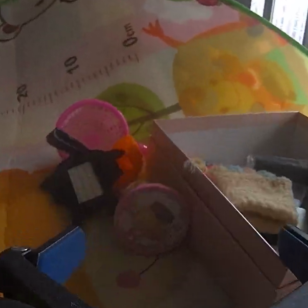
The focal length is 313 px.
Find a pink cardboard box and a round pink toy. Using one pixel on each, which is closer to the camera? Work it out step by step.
Pink cardboard box: at (221, 217), depth ≈ 19.7 cm
Round pink toy: at (152, 223), depth ≈ 22.3 cm
Compare the depths: 19.7 < 22.3
Closer to the camera: pink cardboard box
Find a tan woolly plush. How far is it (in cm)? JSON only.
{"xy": [256, 192], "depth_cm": 25.4}
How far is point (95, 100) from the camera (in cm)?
33.5
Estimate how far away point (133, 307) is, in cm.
18.6
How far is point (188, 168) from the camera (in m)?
0.230
